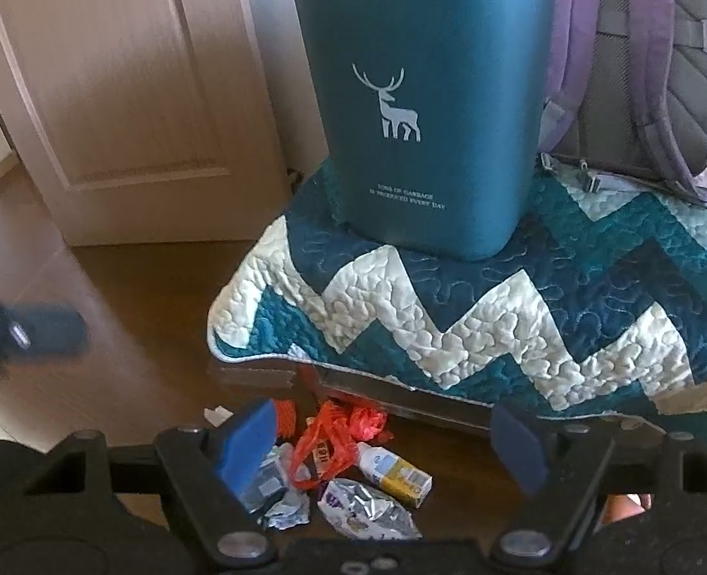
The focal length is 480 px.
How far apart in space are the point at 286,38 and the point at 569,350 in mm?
797

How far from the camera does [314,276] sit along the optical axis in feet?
1.70

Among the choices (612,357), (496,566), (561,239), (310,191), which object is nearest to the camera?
(496,566)

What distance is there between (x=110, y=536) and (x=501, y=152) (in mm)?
396

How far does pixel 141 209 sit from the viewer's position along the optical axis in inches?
45.43

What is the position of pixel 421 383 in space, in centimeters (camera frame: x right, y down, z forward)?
(8.1, 11.6, 56.7)

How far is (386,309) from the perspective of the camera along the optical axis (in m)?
0.50

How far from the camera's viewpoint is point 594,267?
0.46 m

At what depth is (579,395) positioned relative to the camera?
1.570 feet

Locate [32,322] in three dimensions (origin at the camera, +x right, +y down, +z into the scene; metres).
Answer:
(-0.113, 0.012, 0.140)

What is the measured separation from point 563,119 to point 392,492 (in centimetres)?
58.1

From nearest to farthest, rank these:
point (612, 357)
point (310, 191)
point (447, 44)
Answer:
point (447, 44), point (612, 357), point (310, 191)

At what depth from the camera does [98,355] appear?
3.306 ft

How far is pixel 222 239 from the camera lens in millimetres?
1202

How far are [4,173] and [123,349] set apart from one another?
1.69 metres

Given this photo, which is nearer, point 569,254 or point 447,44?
point 447,44

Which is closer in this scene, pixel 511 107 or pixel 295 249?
pixel 511 107

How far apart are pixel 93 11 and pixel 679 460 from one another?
1102mm

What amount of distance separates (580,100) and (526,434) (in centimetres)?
57.8

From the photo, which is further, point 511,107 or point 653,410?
point 653,410

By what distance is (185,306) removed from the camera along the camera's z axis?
42.23 inches

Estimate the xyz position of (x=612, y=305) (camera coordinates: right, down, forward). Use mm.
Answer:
(252, 18, 416)

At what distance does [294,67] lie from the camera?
3.019 feet
